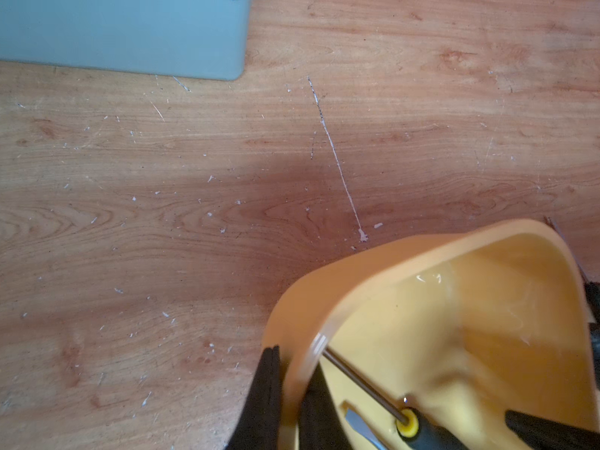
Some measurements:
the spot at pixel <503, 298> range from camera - 6.4 in
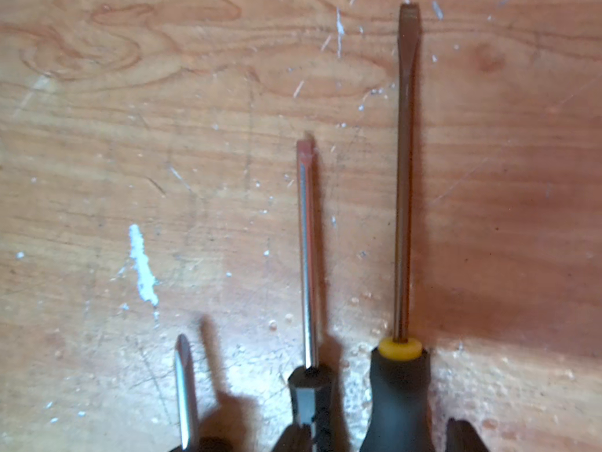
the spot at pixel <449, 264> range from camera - 4.7 in
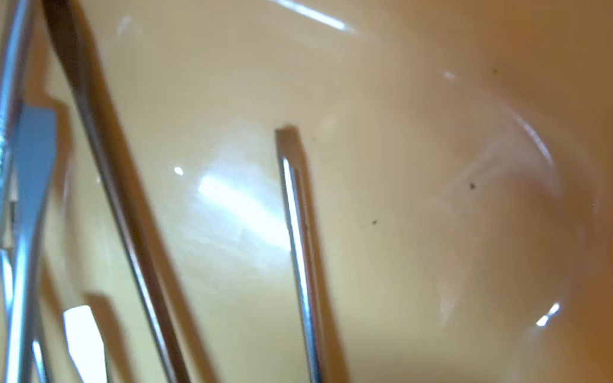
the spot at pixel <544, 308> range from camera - 3.4 in
